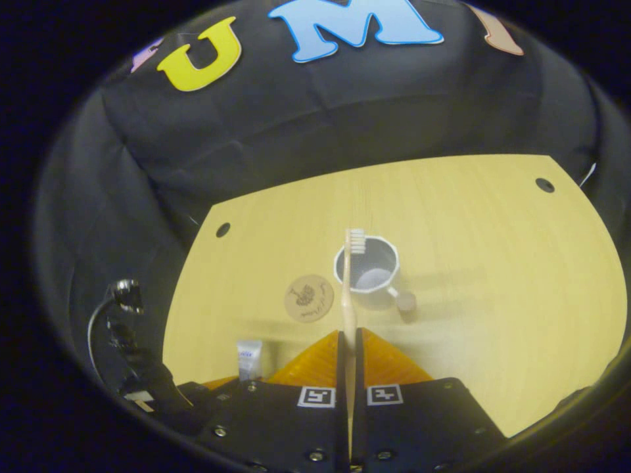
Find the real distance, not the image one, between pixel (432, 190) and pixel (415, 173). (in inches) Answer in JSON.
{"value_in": 3.3}

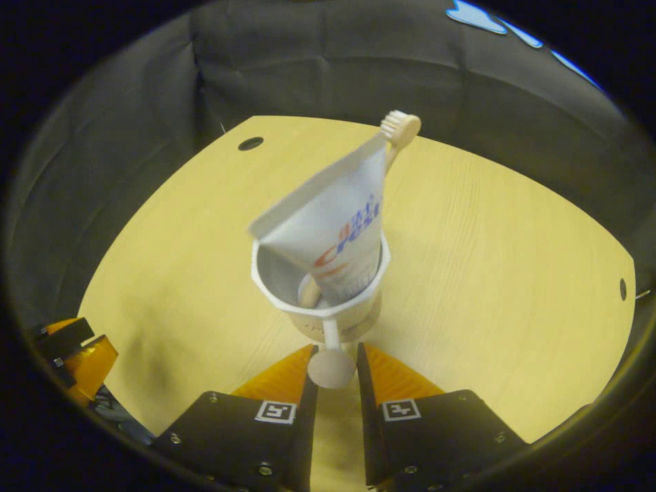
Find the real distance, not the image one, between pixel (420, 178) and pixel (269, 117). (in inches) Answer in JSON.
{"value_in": 16.6}

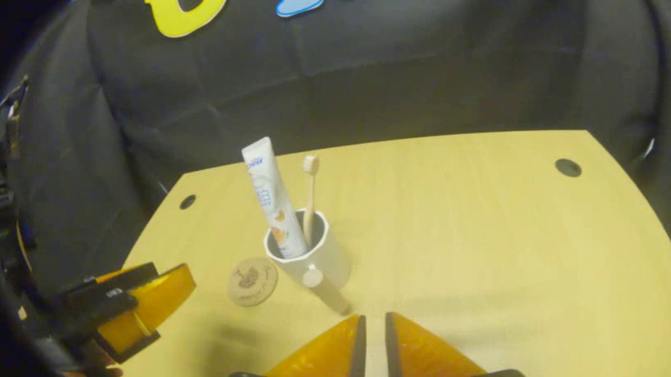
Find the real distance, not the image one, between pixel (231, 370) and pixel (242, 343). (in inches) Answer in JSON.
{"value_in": 2.0}

